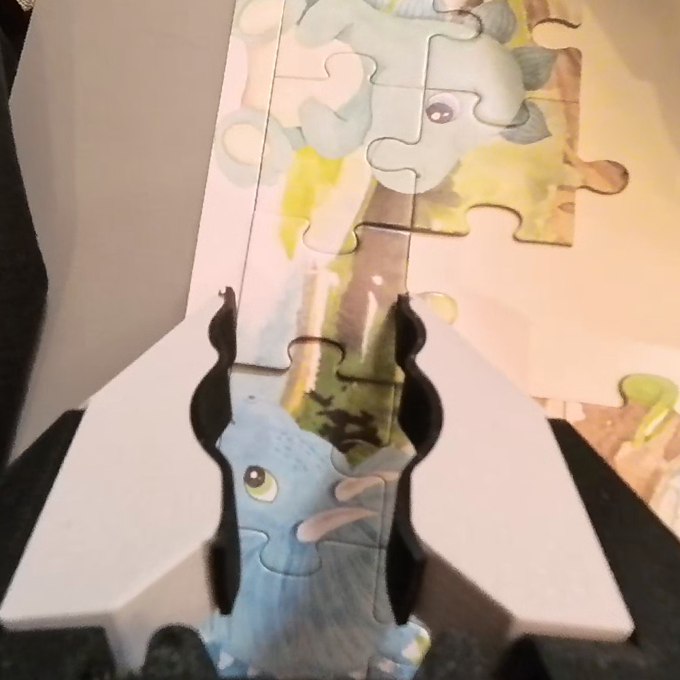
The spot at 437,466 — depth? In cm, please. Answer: 8.3 cm
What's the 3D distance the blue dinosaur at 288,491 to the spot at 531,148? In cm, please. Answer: 12.5 cm
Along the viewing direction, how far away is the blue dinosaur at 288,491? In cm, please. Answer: 15.1 cm
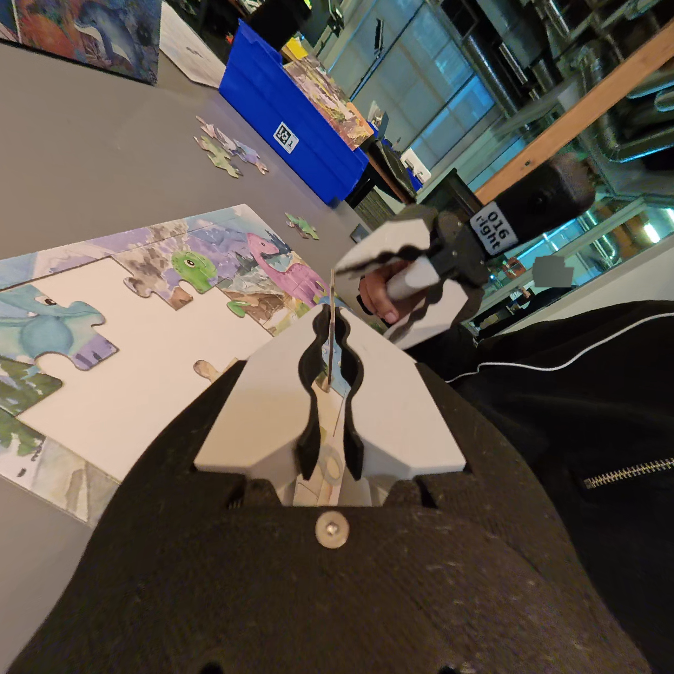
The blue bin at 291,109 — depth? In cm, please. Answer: 49.2 cm
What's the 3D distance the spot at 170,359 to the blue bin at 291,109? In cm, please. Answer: 52.6 cm
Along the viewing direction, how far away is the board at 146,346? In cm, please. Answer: 15.5 cm
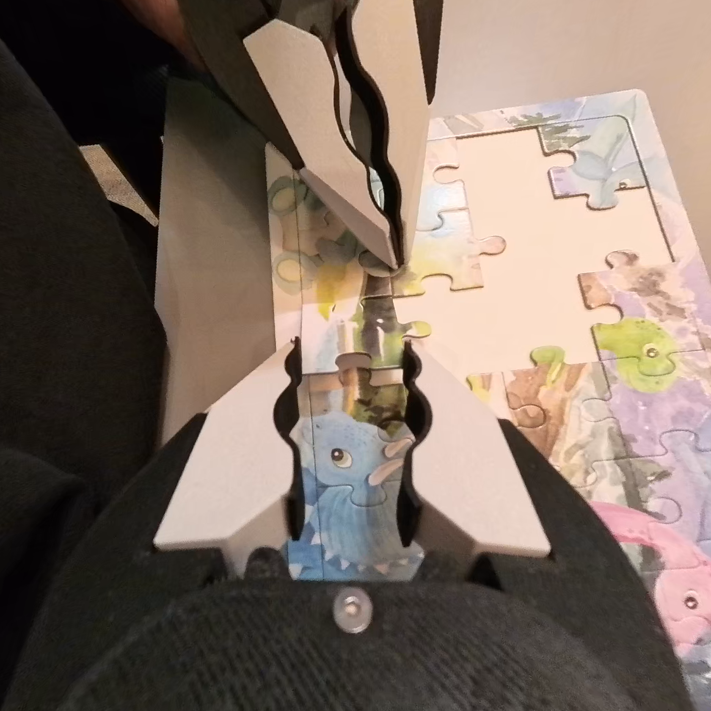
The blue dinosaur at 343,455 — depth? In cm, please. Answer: 16.0 cm
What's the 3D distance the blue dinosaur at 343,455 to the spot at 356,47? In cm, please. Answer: 16.1 cm
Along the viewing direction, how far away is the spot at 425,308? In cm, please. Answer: 17.7 cm
